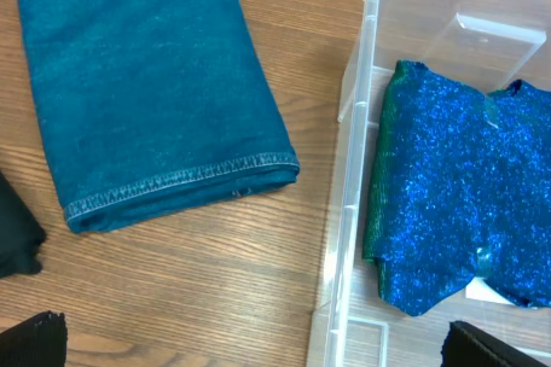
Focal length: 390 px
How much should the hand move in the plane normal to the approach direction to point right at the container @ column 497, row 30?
Right: 0.231 m, up: 0.051 m.
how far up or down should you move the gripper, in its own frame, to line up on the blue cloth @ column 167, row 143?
Down: 0.037 m.
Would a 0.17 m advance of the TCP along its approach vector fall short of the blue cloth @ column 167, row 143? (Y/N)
Y.
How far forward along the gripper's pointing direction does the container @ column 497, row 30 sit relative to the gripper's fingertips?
0.329 m.
